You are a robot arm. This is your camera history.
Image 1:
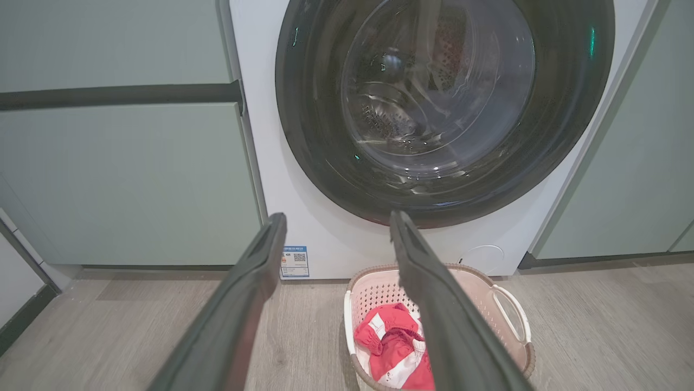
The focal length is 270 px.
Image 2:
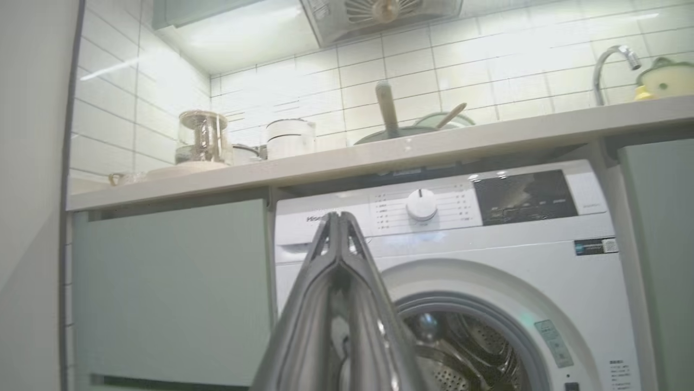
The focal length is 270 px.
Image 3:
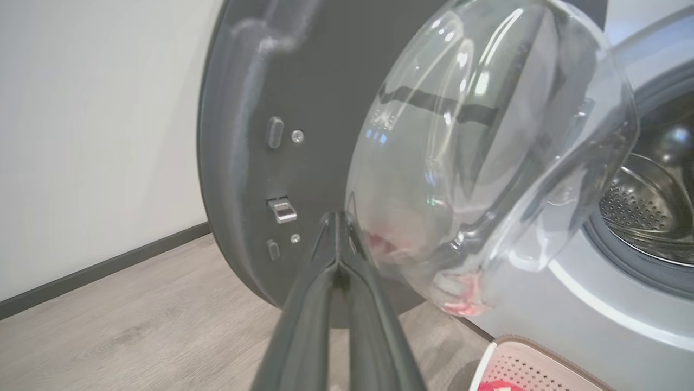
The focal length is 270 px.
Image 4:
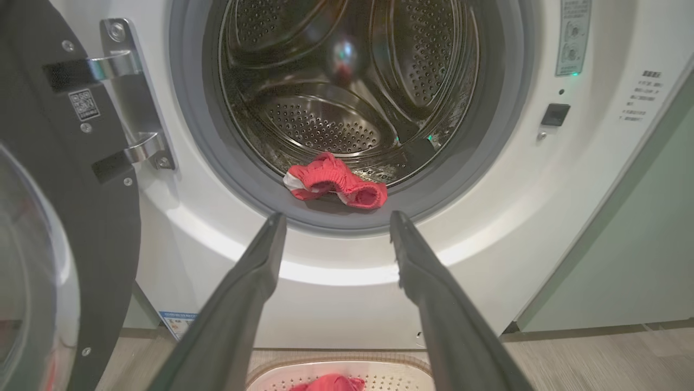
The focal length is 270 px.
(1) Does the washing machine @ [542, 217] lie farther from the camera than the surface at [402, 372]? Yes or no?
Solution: no
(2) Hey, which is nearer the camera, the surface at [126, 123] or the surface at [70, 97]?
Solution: It's the surface at [70, 97].
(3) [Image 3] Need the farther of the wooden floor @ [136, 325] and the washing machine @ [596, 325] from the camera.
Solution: I think the wooden floor.
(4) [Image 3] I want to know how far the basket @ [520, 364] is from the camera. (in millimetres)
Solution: The basket @ [520, 364] sits about 479mm away.
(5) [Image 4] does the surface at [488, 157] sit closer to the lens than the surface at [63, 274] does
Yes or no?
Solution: no
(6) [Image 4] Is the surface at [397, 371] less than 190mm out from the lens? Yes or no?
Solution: no
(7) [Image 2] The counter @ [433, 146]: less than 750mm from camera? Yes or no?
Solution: yes
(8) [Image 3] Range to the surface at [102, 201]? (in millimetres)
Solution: About 647mm.
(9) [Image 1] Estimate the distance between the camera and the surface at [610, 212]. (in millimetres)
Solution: Roughly 583mm from the viewpoint.
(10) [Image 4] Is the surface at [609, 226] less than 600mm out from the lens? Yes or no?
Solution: yes
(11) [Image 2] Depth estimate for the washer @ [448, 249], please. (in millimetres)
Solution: Close to 445mm.
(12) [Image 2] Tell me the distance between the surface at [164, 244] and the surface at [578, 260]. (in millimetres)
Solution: Roughly 766mm.
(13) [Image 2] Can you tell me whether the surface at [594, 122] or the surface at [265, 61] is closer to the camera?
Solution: The surface at [594, 122] is the nearer one.
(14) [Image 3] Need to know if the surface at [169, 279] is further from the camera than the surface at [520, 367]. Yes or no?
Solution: yes
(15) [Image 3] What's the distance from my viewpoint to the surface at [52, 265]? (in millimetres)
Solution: Roughly 631mm.
